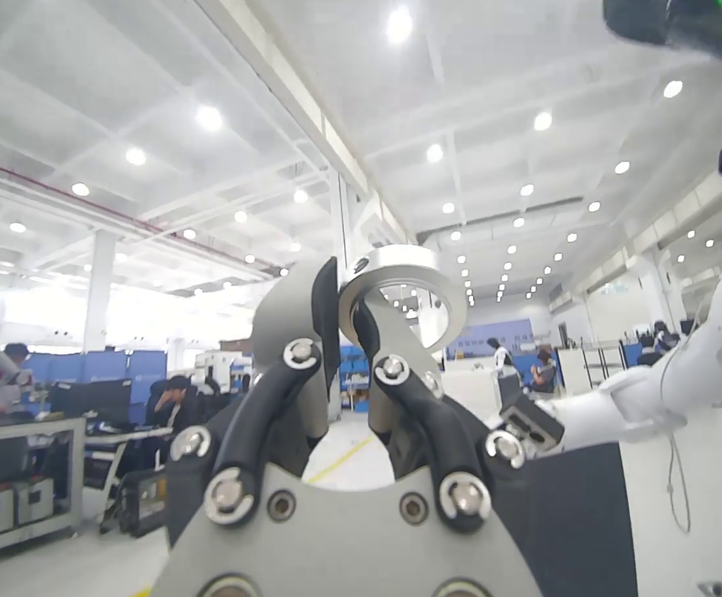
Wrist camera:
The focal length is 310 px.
[request] How much distance separates the camera from the point at (x=227, y=294), in m?
[reply] From where the picture was taken, the point at (x=227, y=294) is about 8.65 metres away.
[request] Not the pixel distance, the real one: how far is the point at (x=129, y=118) from the point at (x=532, y=288), in m?
[reply] Measured in 3D, the distance from the point at (x=129, y=118) to the point at (x=532, y=288) is 9.69 metres.
[request] Please compute the straight-line distance between the point at (x=573, y=260) and the point at (x=227, y=294). Use m.
[reply] The distance from the point at (x=573, y=260) to the point at (x=227, y=294) is 9.54 metres.
[request] Between the point at (x=573, y=260) and the point at (x=75, y=136), which is at greater depth?
[reply] Between the point at (x=573, y=260) and the point at (x=75, y=136), the more distant from the lens is the point at (x=573, y=260).
[request] Say the depth of the point at (x=92, y=492). Use m.
[reply] The distance between the camera and the point at (x=92, y=492) comes out to 2.48 metres.
[request] Which object, the point at (x=129, y=118) or the point at (x=532, y=288), has more distance to the camera?
[reply] Of the point at (x=129, y=118) and the point at (x=532, y=288), the camera is farther from the point at (x=532, y=288).
[request] Can you measure the point at (x=92, y=492) to the point at (x=75, y=136), in m?
[reply] Measured in 3D, the distance from the point at (x=92, y=492) to the point at (x=75, y=136) is 5.81 metres.
